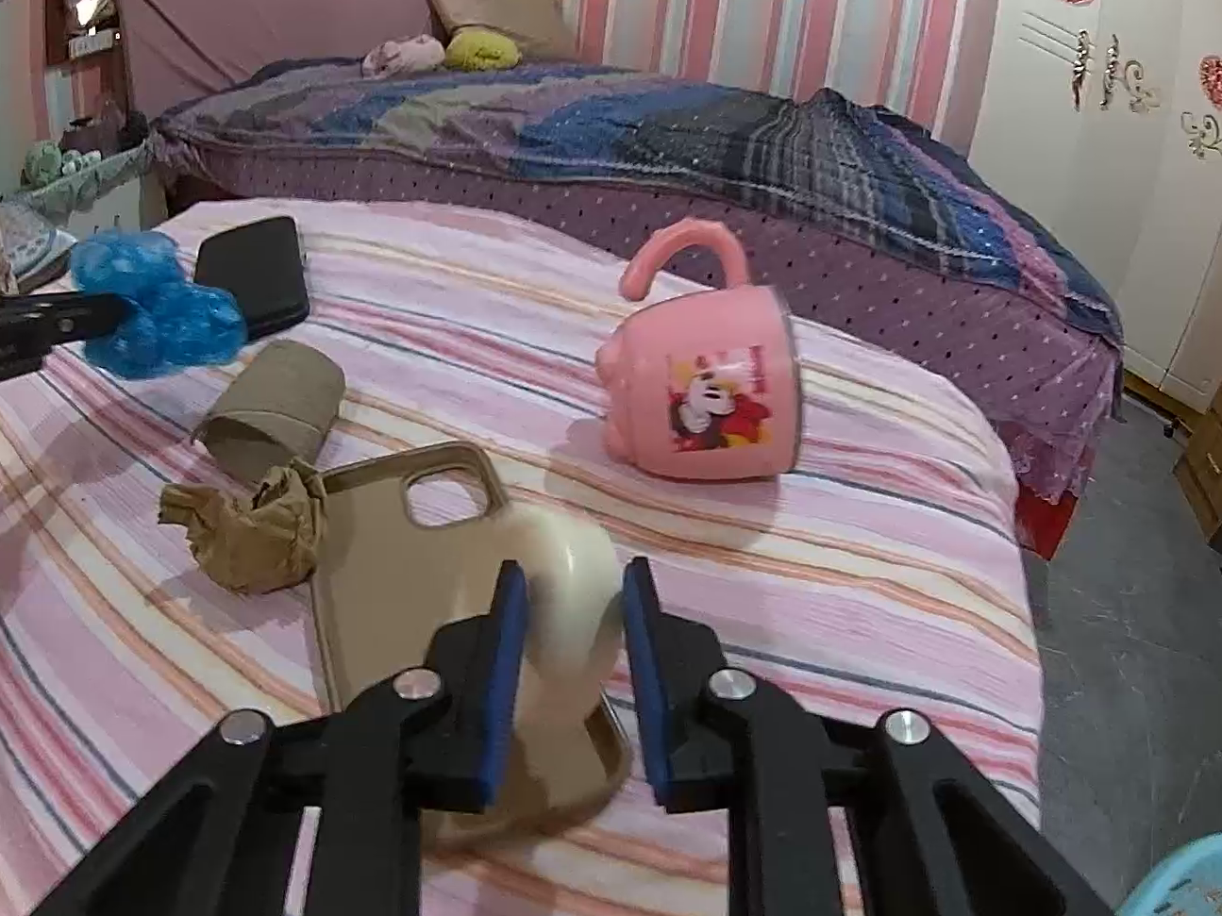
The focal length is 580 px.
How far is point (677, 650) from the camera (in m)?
0.084
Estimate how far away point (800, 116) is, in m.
1.365
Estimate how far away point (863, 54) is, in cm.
192.8
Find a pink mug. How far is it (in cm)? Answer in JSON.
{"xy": [697, 372], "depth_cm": 20.2}
